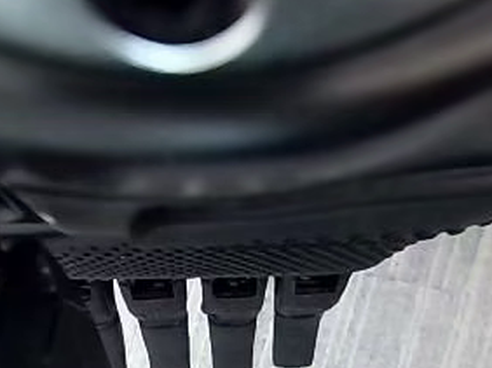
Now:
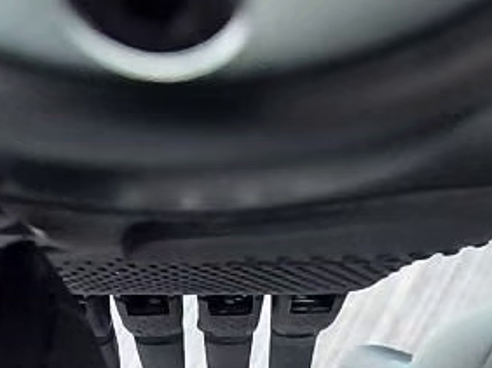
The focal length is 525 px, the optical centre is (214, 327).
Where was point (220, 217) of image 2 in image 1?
on the gripper
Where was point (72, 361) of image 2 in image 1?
on the gripper
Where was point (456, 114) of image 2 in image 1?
on the gripper
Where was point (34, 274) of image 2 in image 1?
on the gripper
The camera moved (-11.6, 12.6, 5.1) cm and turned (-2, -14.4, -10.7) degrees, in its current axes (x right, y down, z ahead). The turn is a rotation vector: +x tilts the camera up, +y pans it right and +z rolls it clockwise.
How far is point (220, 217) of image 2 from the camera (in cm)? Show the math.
Match in image 1: it moves with the camera, so can't triangulate
Depth ≈ 6.8 cm
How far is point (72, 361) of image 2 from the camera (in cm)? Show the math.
Match in image 1: it moves with the camera, so can't triangulate
Depth ≈ 6.3 cm
